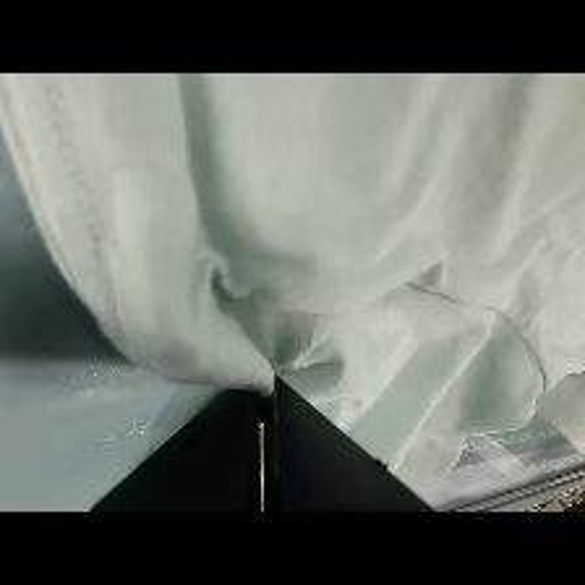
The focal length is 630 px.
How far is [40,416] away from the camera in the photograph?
143mm

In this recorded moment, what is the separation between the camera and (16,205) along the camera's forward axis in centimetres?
10.5

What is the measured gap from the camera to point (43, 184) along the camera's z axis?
0.341ft

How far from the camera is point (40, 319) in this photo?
12.3cm

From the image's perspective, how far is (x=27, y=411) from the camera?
14.0cm

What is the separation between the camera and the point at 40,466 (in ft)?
0.512

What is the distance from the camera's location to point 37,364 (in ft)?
0.430

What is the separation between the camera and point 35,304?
12.0cm
